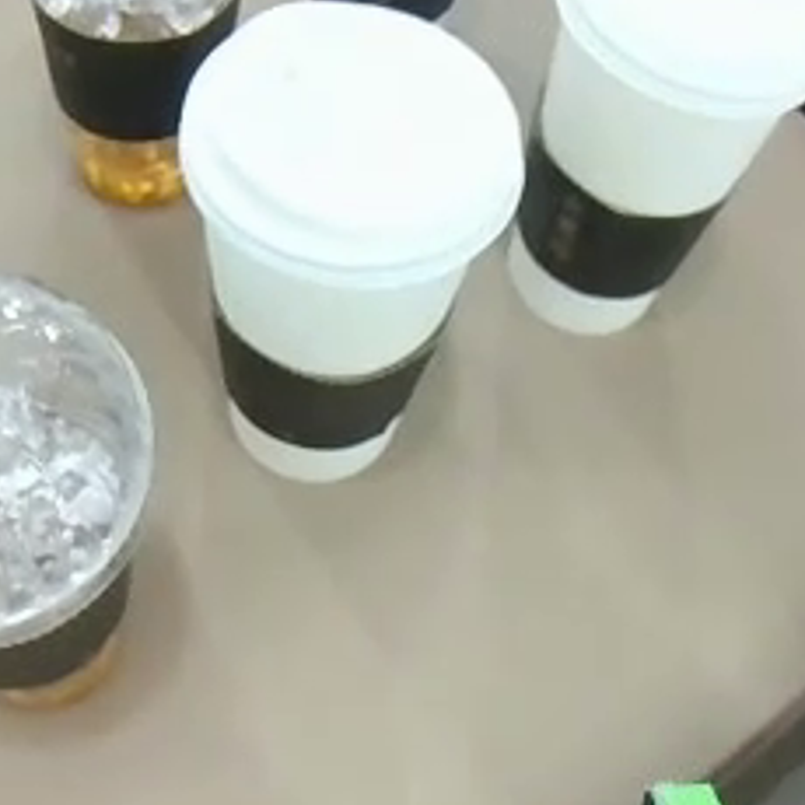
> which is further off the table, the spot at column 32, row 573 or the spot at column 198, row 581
the spot at column 32, row 573
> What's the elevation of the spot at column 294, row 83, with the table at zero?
16.7 centimetres
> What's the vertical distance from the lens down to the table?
41.3 centimetres
